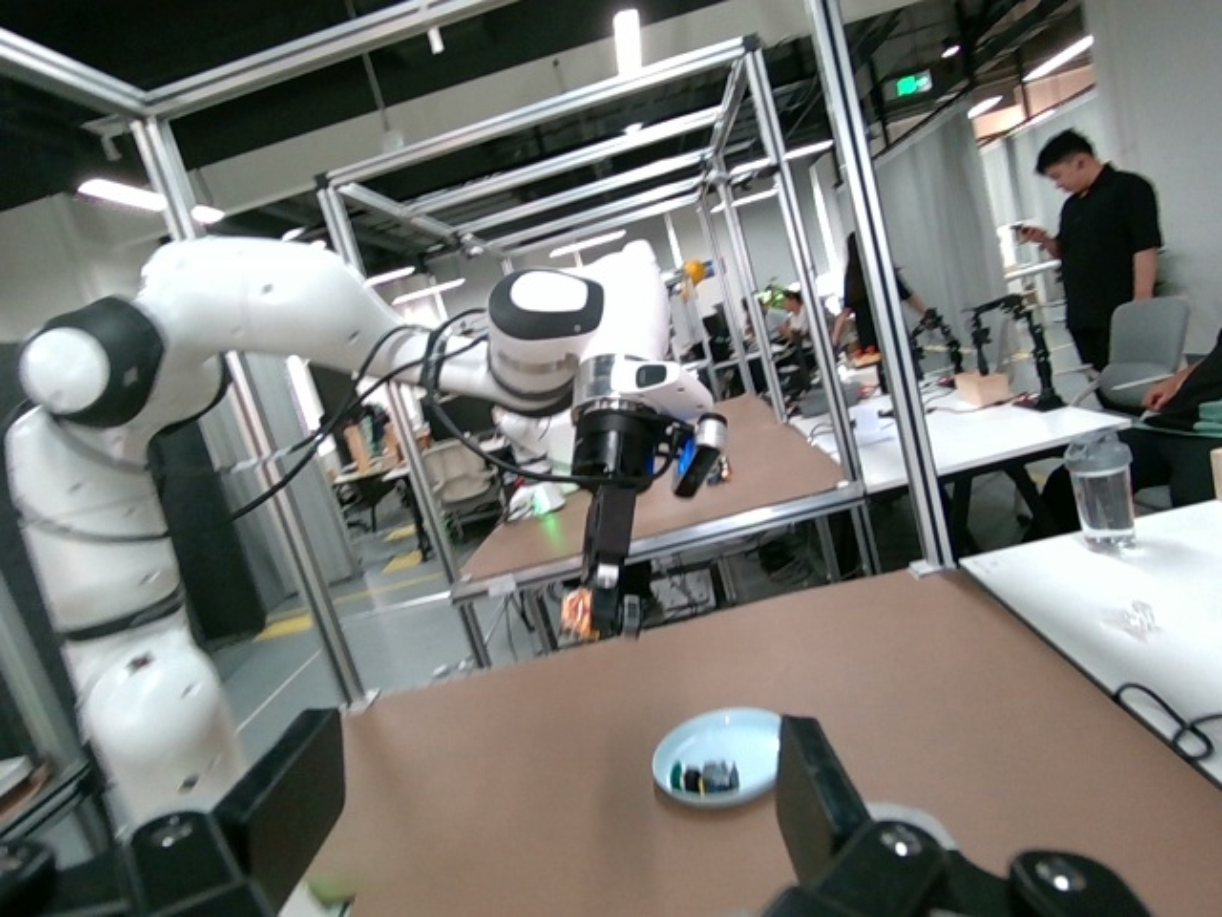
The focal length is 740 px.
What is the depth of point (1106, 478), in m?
1.194
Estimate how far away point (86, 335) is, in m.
0.608
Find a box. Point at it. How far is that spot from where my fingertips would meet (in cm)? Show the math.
Where the fingertips would meet: pixel (566, 731), depth ~ 16.4 cm
Box: pixel (978, 390), depth ~ 258.0 cm
Forward = object depth - fingertip depth = 258.0 - 16.4 = 241.6 cm
Right of the fingertips ~ 128.5 cm
Down from the fingertips ~ -30.9 cm
Total distance = sqrt(forward**2 + right**2 + down**2) = sqrt(241.6**2 + 128.5**2 + (-30.9)**2) = 275.4 cm
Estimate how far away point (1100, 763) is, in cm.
76.8
